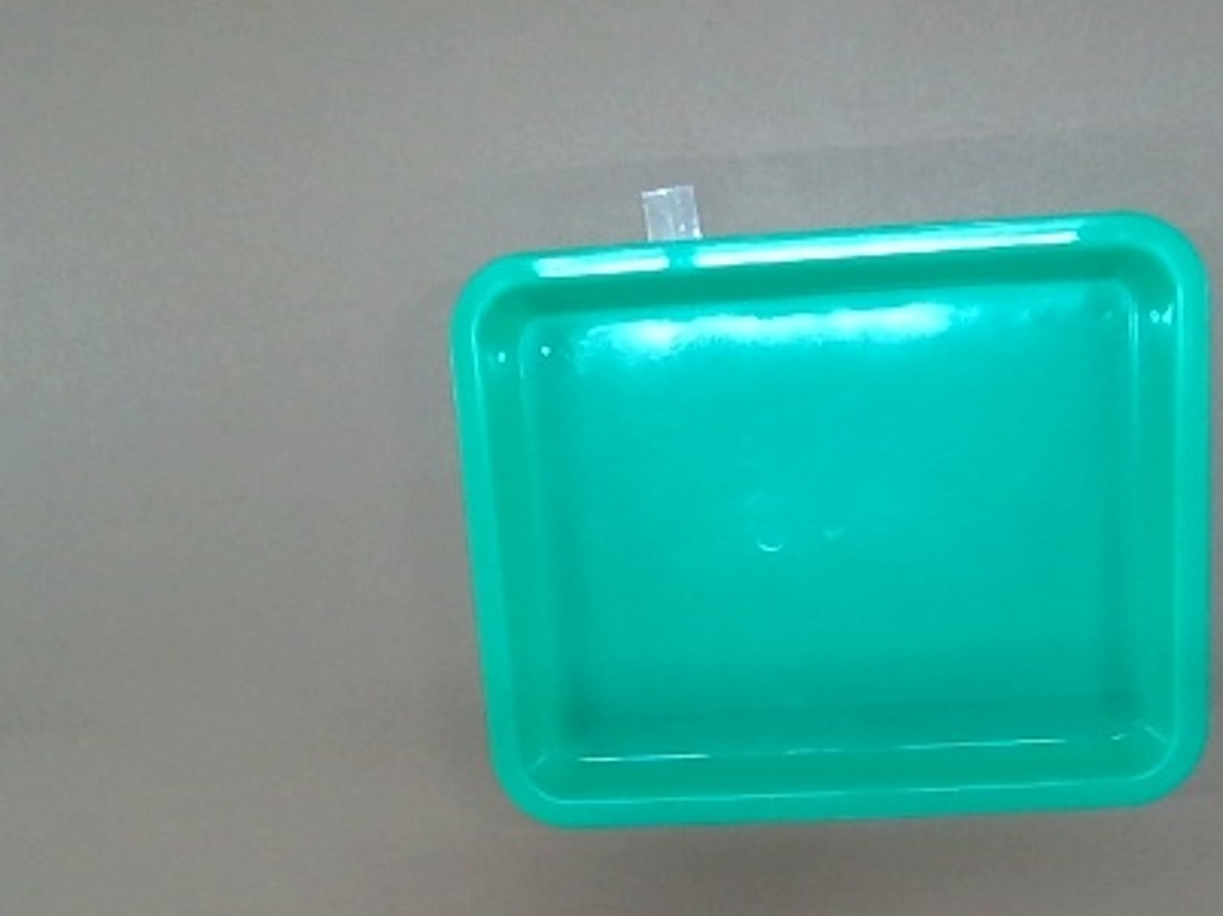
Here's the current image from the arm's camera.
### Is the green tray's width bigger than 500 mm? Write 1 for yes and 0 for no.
0

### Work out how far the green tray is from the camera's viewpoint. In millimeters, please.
Approximately 563 mm.

